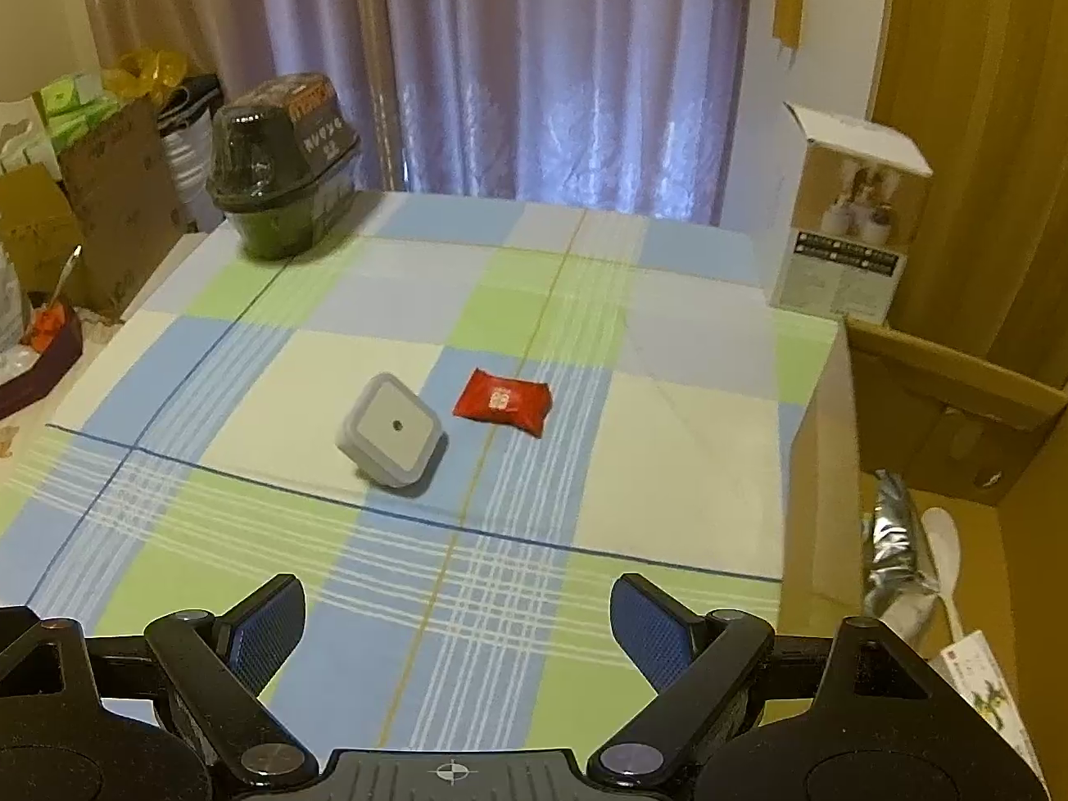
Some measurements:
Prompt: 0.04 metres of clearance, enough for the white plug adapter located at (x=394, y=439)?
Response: No

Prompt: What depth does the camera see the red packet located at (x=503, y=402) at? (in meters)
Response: Somewhere near 0.46 metres.

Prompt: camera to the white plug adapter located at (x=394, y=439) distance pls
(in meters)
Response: Roughly 0.42 metres.

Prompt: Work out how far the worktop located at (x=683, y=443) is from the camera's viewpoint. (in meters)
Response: Roughly 0.44 metres.

